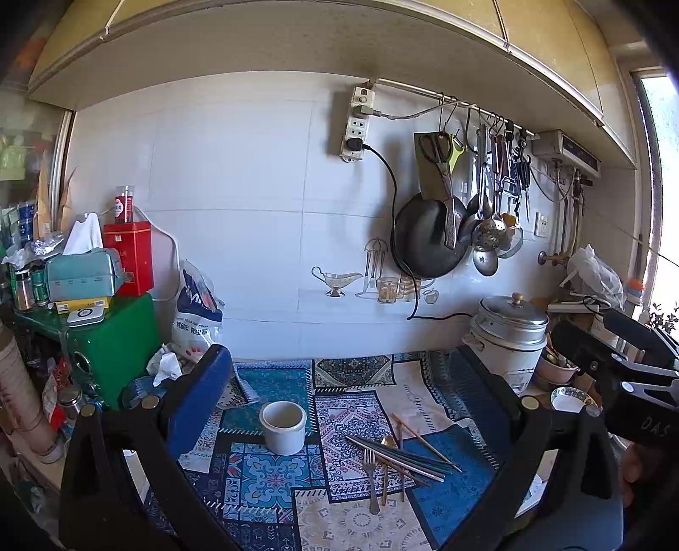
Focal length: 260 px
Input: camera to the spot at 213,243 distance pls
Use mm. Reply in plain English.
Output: I'd estimate 611 mm.
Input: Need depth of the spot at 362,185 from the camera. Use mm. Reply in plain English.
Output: The spot at 362,185 sits about 630 mm away.
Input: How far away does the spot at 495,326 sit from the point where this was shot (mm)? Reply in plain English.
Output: Somewhere near 589 mm.
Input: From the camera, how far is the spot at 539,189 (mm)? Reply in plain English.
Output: I'd say 705 mm.
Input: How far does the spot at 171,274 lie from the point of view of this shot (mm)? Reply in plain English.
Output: The depth is 607 mm.
